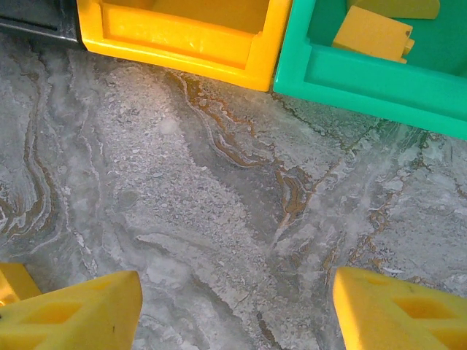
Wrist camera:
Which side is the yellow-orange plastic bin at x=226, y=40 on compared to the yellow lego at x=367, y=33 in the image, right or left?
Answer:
Left.
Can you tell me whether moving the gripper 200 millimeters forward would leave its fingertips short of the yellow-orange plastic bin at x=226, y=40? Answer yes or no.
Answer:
No.
